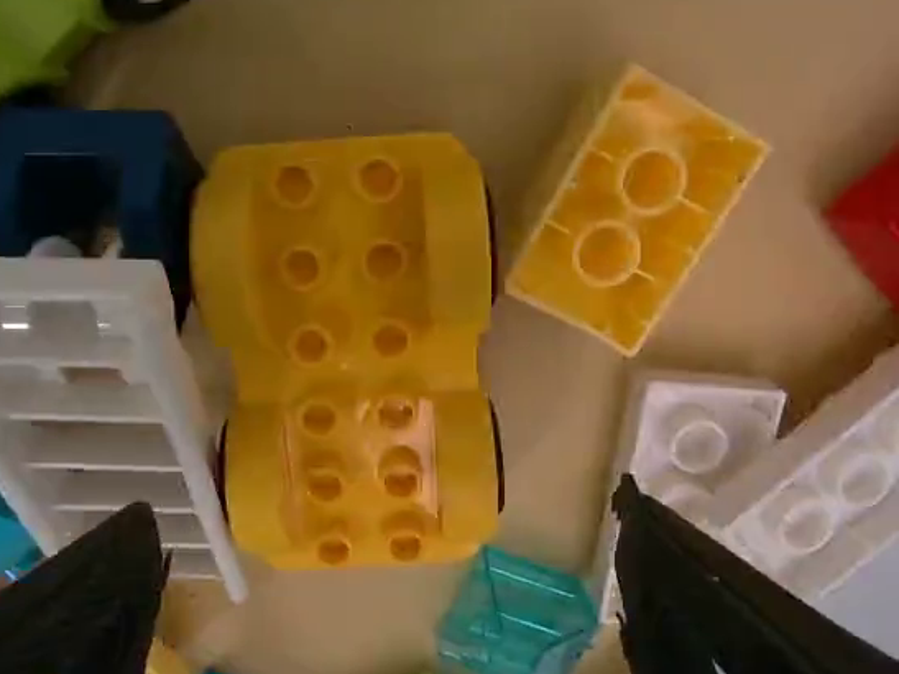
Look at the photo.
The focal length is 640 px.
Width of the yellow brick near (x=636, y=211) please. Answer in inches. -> Approx. 1.2 in
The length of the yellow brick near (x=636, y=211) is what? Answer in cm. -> Approx. 4.7 cm
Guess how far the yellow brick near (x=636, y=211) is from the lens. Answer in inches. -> Approx. 4.9 in
